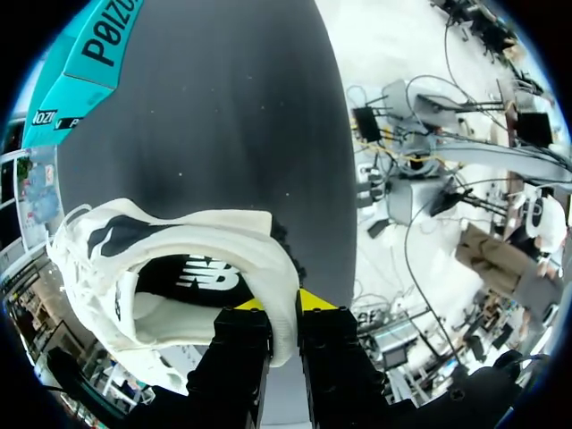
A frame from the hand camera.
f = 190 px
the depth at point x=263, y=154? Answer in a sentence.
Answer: The distance from the camera to point x=263, y=154 is 25.5 centimetres.
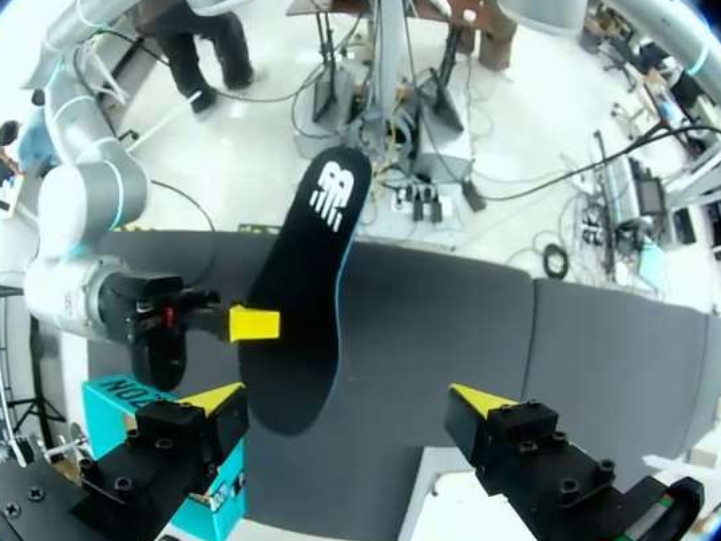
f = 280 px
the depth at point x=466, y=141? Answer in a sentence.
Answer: The distance from the camera to point x=466, y=141 is 106.2 centimetres.
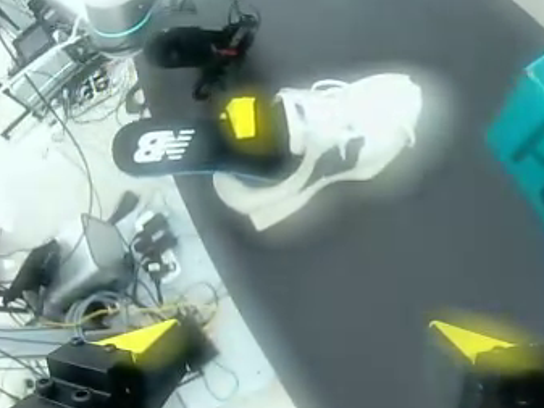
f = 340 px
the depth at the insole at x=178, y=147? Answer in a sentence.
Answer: The distance from the camera to the insole at x=178, y=147 is 31.0 centimetres.
